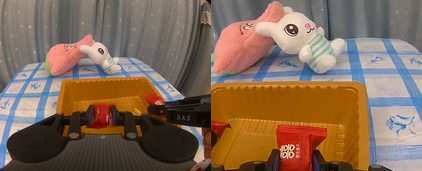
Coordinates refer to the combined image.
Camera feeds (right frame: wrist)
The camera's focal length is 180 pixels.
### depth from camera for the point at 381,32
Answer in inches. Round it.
25

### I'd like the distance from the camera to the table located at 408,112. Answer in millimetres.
300

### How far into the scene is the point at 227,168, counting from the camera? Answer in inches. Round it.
9

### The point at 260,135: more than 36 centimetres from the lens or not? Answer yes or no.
no

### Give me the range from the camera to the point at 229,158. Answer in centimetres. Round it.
25

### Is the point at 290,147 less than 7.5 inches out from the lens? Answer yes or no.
yes

